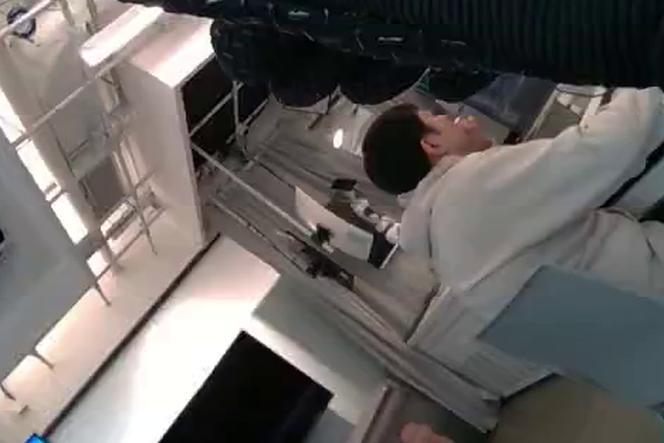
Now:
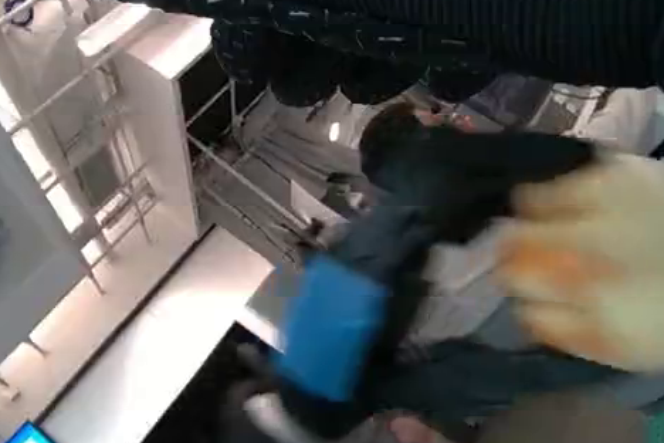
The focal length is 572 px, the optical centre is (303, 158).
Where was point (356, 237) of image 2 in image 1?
moved
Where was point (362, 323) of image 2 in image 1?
moved
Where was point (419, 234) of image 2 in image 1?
moved
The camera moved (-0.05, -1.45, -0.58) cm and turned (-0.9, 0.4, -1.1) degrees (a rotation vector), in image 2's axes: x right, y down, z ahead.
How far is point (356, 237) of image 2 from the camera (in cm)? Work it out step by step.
In image 1: it moved, so can't triangulate
Estimated depth ~ 18.1 cm
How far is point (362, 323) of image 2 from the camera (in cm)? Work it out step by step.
In image 1: it moved, so can't triangulate
Estimated depth ~ 17.8 cm
